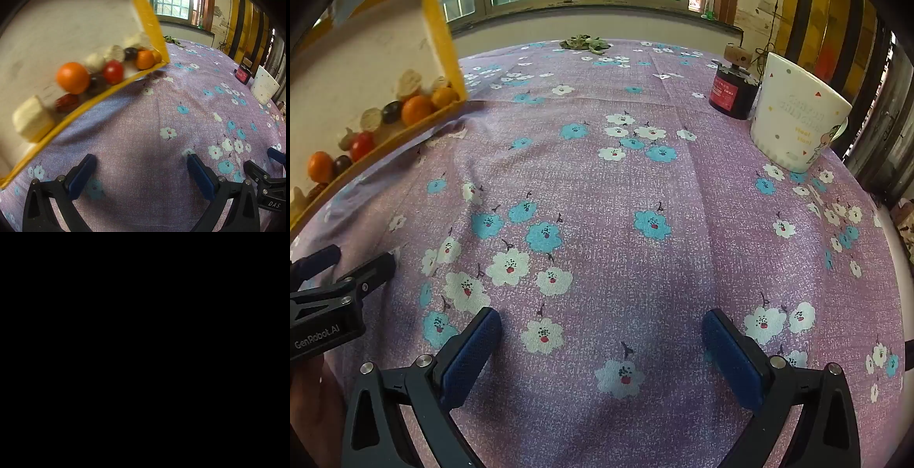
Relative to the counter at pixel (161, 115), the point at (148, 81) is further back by 4cm.
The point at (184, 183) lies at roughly 9cm from the camera.
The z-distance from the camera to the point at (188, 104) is 16cm.
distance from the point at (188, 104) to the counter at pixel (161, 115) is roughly 5cm
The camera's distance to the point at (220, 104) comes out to 16cm.
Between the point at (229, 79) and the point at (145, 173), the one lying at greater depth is the point at (229, 79).
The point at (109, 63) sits 12cm from the camera.
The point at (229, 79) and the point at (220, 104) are 17cm apart.
